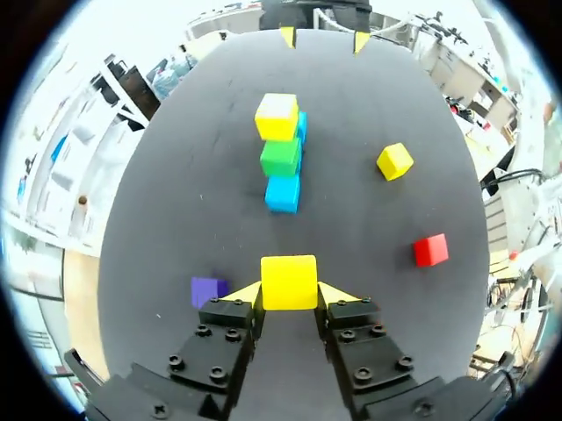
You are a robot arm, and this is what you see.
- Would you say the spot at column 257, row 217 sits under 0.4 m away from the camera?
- Yes.
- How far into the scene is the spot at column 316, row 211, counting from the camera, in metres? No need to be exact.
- 0.20 m from the camera.
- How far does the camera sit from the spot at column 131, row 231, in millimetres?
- 211 mm, roughly.
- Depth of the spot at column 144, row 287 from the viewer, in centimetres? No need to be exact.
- About 18 cm from the camera.
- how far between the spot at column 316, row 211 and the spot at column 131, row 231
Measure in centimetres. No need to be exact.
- Close to 28 cm.
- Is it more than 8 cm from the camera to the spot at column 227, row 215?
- Yes.
